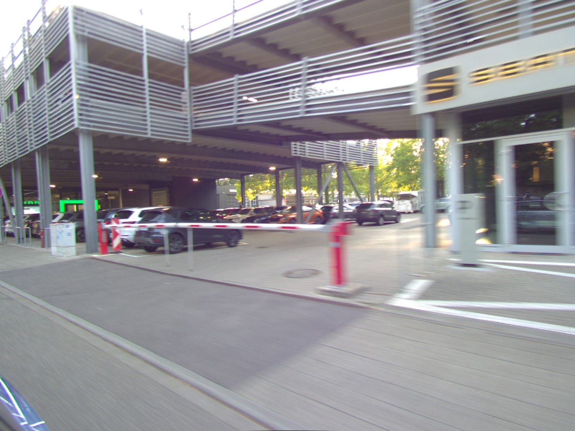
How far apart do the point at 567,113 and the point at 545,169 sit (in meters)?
15.7

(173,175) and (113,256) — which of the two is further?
(173,175)

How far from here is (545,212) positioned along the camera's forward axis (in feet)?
26.3

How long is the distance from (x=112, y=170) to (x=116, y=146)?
440 inches

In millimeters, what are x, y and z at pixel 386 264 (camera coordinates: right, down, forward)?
(2089, 1004, 7575)

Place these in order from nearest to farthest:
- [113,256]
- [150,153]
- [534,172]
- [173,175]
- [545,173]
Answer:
1. [113,256]
2. [534,172]
3. [545,173]
4. [150,153]
5. [173,175]

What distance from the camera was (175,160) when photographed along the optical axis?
2714 cm

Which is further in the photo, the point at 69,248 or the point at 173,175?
the point at 173,175

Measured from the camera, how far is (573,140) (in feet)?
22.9

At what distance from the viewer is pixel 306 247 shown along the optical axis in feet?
40.5

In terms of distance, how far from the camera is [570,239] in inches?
279

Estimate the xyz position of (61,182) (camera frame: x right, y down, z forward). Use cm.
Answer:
(-2204, -317, 3529)

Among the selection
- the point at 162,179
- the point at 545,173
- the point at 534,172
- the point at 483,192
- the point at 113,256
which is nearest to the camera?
the point at 483,192

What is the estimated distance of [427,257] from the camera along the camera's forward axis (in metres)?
7.87

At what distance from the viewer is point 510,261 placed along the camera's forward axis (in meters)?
6.86

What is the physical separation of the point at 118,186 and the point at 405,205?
113ft

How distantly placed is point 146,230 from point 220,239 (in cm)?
273

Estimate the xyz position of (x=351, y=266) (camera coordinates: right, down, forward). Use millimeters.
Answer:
(1358, 1053, 7624)

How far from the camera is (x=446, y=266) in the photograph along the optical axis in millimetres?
6853

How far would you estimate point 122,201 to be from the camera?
47.3 m

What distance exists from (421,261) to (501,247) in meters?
1.90

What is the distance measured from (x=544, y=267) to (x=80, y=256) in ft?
43.2

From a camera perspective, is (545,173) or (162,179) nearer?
(545,173)
